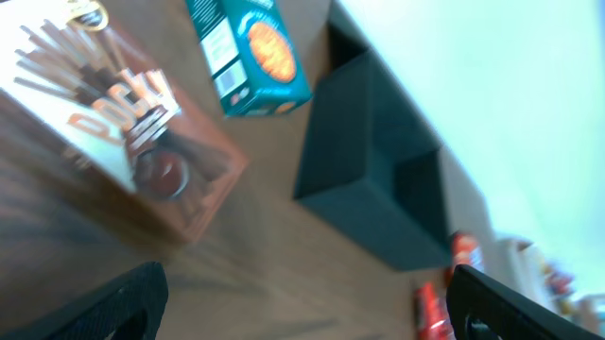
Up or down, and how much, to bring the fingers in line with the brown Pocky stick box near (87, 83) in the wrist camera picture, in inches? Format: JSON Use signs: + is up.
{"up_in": 1.7}
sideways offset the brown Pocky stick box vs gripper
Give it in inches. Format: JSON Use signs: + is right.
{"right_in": -4.5}
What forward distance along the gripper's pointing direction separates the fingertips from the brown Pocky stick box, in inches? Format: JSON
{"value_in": 3.6}
